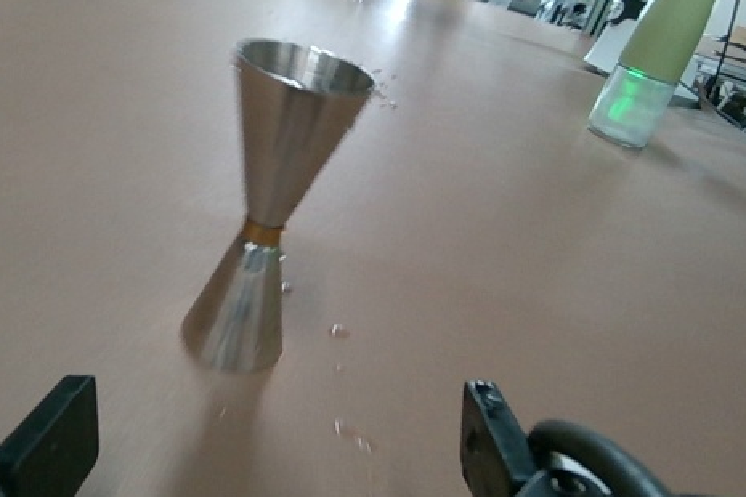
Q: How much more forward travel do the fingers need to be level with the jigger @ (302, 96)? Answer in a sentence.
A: The jigger lies ahead of the gripper tips, along the gripper axis, by 3 centimetres.
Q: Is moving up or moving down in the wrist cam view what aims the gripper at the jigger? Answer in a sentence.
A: Seen from the hand camera, aiming at the jigger calls for a shift up.
